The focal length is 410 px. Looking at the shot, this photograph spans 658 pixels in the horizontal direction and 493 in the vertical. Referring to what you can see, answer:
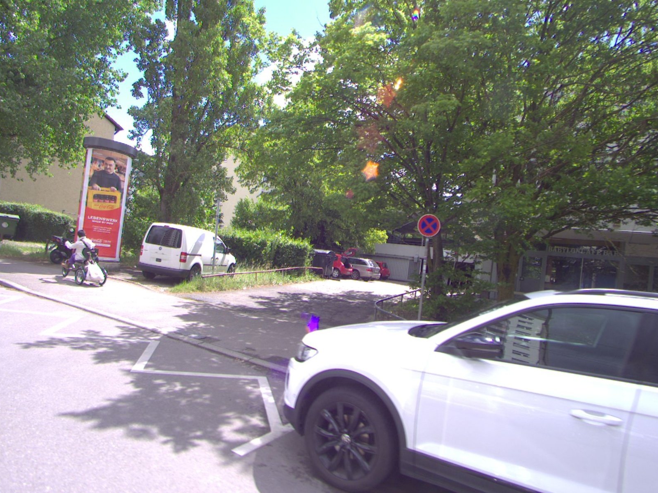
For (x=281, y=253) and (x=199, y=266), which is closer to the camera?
(x=199, y=266)

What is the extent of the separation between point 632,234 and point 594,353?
52.8 feet

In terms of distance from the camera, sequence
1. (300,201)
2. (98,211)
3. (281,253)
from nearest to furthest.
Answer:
1. (98,211)
2. (281,253)
3. (300,201)

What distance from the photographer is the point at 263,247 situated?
61.3 ft

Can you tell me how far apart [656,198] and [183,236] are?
11.5 m

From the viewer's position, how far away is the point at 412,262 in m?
34.2

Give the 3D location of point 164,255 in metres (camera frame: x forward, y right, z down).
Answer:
(12.45, -5.07, 0.26)

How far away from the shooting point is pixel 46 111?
1645 cm

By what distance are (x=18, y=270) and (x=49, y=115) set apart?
8581 millimetres

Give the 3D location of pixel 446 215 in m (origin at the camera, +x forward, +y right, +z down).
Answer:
(7.60, 2.18, -0.56)

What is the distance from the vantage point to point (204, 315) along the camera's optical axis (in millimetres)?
8381

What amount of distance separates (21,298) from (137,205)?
409 inches

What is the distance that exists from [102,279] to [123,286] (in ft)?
2.52

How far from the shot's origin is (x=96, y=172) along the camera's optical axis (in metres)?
13.1

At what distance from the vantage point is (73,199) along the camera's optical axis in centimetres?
3264

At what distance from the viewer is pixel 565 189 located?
10062 mm

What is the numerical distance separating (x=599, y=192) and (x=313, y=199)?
21.9m

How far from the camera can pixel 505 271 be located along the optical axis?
10858mm

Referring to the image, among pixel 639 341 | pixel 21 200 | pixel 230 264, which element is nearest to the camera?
pixel 639 341

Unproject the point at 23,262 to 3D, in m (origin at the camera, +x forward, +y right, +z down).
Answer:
(13.19, -10.01, 0.52)

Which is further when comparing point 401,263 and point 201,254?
point 401,263

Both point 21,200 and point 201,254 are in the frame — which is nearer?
point 201,254

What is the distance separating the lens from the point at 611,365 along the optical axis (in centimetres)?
335
